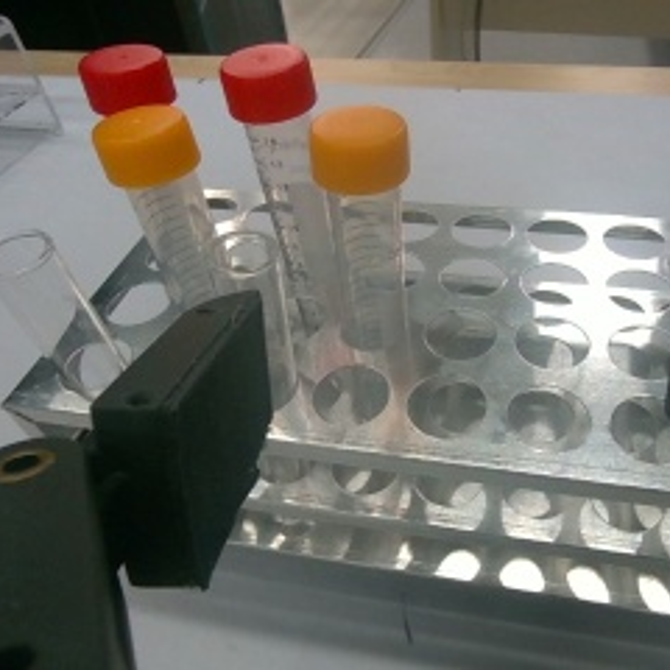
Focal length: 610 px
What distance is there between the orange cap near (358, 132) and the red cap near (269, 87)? 0.029 meters
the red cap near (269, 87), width 0.020 meters
